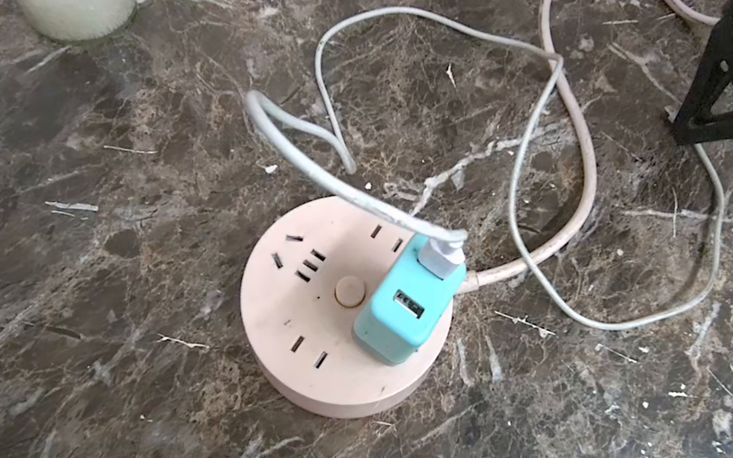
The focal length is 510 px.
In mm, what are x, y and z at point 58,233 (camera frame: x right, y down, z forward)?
(-157, 4, 279)

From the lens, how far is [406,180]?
309mm

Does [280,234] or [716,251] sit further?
[716,251]

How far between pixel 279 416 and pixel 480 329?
11.2 cm

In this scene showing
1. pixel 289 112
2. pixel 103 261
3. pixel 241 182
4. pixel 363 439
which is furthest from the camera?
pixel 289 112

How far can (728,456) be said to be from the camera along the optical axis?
24.3cm

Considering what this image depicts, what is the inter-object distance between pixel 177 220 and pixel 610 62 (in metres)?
0.308

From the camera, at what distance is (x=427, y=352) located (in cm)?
23.2

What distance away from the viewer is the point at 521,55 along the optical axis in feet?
1.190

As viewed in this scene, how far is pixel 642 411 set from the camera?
0.252 m

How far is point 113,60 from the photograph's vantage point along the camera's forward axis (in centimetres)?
33.3

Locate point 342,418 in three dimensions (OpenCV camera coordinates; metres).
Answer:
(-0.011, 0.086, 0.239)

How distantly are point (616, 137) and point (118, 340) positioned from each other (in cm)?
31.8

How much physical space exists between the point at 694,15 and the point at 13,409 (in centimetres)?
49.2

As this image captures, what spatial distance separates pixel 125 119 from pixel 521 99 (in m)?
0.245

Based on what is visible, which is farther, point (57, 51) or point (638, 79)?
point (638, 79)

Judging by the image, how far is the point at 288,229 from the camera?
0.838ft

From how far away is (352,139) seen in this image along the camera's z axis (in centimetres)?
31.9

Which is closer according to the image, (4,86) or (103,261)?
(103,261)

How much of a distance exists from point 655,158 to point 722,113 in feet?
0.144

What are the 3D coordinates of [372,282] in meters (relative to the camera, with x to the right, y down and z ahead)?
(0.003, 0.025, 0.245)

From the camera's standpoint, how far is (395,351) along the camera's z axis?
7.83 inches

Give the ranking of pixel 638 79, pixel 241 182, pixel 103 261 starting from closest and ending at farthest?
pixel 103 261
pixel 241 182
pixel 638 79
